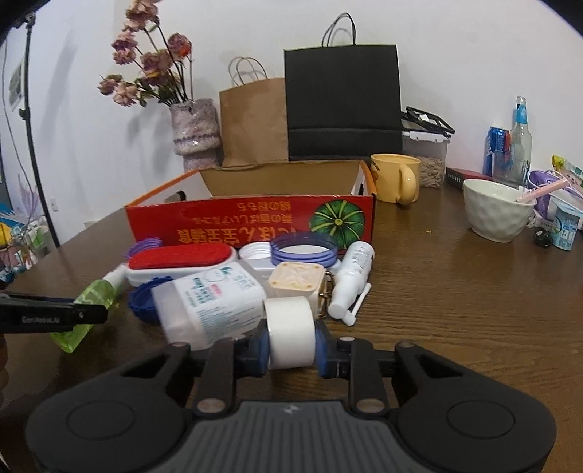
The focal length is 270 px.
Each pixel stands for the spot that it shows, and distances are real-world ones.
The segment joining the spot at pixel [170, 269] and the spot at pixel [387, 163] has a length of 376 mm.
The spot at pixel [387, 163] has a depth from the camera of 424 mm.
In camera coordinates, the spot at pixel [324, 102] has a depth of 511 mm.
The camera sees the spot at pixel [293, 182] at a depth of 503 mm.
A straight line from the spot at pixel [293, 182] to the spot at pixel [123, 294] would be 360 mm long.
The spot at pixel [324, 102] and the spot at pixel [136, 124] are 709 mm apart.
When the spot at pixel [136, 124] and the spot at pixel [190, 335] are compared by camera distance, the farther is the spot at pixel [136, 124].
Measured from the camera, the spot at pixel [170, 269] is 256 mm away.
